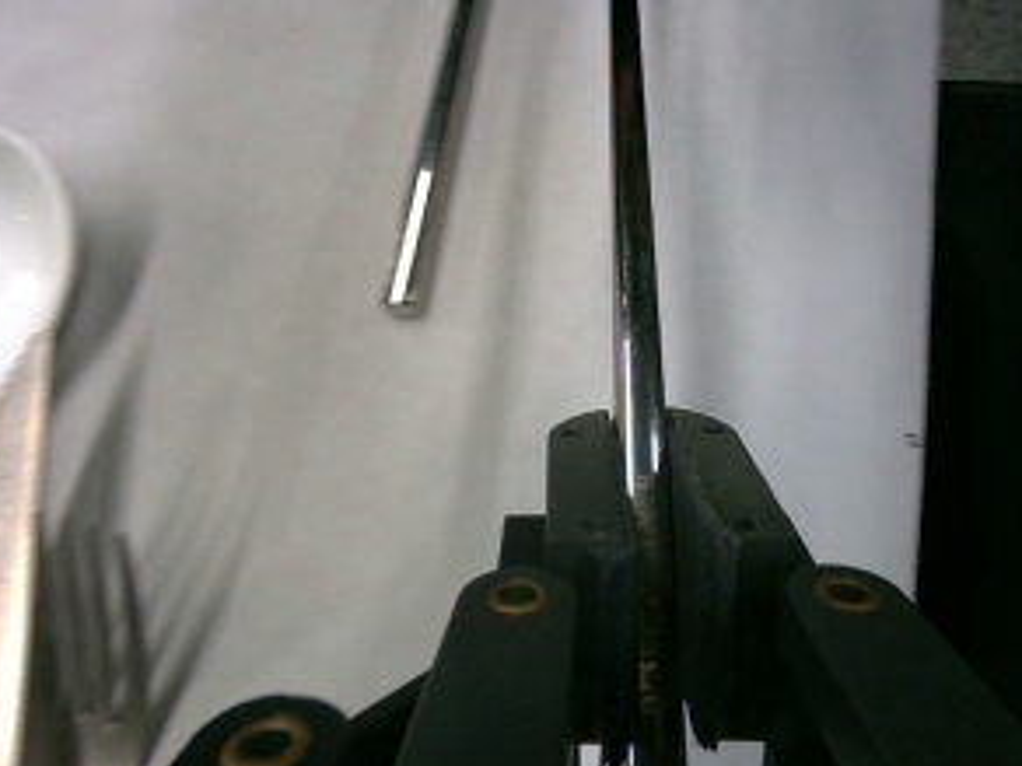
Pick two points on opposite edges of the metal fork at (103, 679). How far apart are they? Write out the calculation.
Real span ≈ 1.6 cm
Edge pixels: (61, 683), (144, 677)
Apparent span = √((144 − 61)² + (683 − 677)²) = 83 px
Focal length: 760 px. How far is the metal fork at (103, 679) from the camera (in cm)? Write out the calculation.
Depth = focal length × real span ÷ apparent span = 760 × 1.6 ÷ 83 = 14.7 cm
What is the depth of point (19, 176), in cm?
15.3
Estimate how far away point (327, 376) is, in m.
0.159
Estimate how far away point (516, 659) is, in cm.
6.3
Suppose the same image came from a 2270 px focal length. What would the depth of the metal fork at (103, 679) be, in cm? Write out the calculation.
Depth = focal length × real span ÷ apparent span = 2270 × 1.6 ÷ 83 = 43.8 cm
